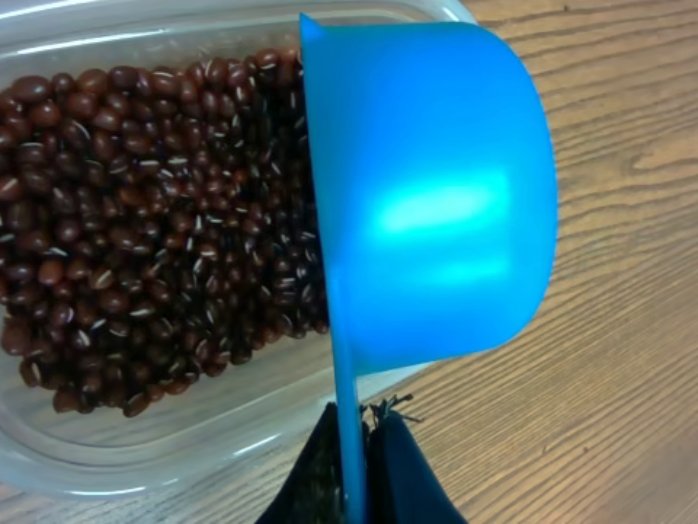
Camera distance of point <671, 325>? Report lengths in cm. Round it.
34 cm.
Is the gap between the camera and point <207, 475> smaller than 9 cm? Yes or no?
no
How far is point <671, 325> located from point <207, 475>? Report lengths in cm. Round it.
Estimated: 33 cm.
